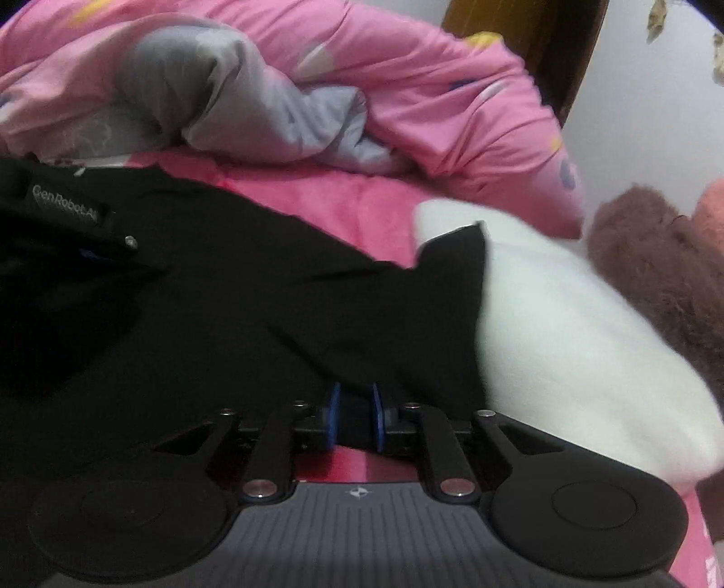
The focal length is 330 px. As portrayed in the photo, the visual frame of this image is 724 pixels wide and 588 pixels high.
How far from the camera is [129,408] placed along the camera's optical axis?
0.11 m

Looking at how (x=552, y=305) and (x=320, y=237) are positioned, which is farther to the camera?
(x=320, y=237)

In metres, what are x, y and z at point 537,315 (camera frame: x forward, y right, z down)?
(0.145, 0.084, 0.002)

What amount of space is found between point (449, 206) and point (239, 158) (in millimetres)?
210

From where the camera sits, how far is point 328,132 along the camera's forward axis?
13.24 inches

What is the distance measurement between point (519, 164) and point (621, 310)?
9.91 inches

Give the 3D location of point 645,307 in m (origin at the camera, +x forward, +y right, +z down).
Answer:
(0.203, 0.230, -0.003)

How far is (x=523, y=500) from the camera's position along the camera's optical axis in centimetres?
5.0

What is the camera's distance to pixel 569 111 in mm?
1214

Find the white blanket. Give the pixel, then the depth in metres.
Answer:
(565, 325), 0.136 metres

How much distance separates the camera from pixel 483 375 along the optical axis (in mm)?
140

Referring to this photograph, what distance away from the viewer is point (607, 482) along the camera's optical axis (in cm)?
4.9

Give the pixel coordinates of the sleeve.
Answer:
(452, 271)

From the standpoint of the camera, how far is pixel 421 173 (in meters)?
0.44

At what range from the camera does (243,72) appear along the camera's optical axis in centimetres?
21.9

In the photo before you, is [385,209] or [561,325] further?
[385,209]

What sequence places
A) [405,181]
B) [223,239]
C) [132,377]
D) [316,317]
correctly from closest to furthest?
[132,377], [316,317], [223,239], [405,181]

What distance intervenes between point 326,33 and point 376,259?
28.8cm

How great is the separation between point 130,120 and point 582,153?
1.59m
